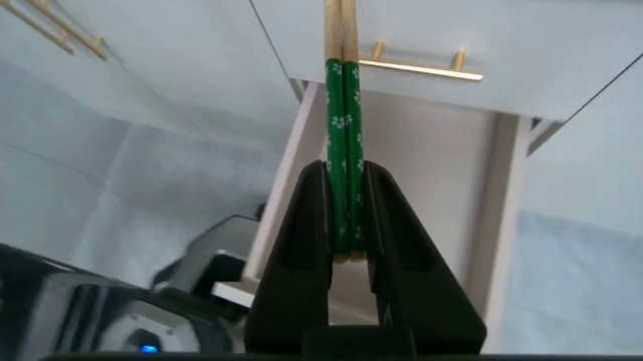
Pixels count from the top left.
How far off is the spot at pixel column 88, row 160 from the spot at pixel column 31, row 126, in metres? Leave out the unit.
0.220
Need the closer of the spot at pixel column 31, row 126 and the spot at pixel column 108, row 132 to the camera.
spot at pixel column 31, row 126
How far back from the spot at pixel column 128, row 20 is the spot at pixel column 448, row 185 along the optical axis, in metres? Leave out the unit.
0.089
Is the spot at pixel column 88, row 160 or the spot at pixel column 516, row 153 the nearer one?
spot at pixel column 516, row 153
